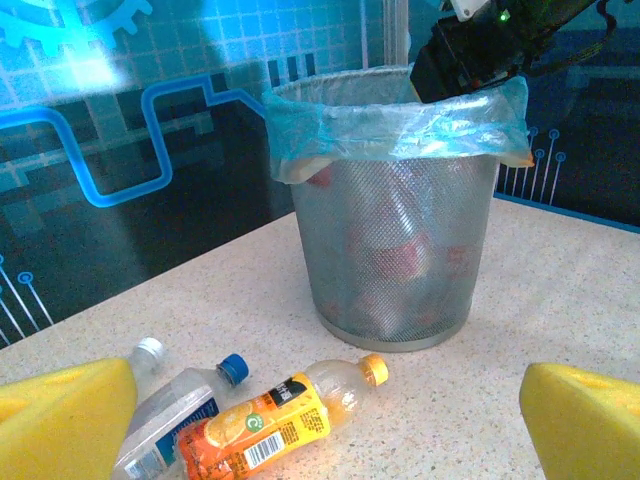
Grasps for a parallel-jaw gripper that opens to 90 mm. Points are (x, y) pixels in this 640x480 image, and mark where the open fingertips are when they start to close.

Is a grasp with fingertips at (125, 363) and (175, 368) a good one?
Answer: Yes

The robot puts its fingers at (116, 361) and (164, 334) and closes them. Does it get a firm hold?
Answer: No

